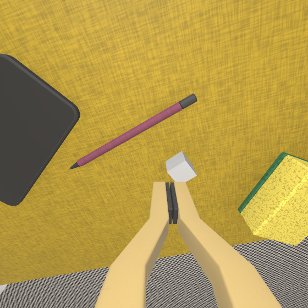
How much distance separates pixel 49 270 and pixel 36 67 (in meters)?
0.299

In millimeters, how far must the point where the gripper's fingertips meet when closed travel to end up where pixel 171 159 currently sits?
70

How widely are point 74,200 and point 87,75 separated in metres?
0.141

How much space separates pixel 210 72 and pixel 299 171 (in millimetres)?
117

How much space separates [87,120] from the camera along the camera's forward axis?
0.499 feet

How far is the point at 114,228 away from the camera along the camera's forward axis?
21.7 cm

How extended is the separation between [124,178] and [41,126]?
0.305 feet

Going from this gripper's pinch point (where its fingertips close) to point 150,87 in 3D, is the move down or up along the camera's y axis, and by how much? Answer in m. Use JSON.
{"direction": "up", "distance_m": 0.079}

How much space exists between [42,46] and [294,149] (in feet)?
0.809

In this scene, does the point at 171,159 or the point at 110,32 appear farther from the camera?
the point at 171,159

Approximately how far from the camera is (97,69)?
133mm

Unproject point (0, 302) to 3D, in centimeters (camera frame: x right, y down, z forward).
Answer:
(-168.3, 163.4, 177.6)

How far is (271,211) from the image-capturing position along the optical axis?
0.157 m

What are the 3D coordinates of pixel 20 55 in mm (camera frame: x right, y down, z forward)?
(-106, -78, 129)

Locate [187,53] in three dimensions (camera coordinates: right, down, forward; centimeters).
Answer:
(2.6, -8.0, 12.8)

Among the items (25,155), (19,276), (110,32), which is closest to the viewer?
(110,32)

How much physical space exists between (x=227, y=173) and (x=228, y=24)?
134 millimetres

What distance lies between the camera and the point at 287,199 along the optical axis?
0.483 feet

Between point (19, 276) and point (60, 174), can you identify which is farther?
point (19, 276)

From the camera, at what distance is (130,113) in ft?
0.489

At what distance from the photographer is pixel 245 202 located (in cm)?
19.1

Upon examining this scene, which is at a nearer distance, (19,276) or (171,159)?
(171,159)

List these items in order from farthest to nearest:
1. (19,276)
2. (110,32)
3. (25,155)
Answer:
(19,276), (25,155), (110,32)

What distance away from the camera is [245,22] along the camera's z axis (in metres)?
0.120

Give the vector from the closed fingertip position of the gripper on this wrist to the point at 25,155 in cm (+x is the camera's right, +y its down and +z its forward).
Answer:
(-13.6, -2.0, 5.9)

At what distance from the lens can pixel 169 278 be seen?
1567 mm
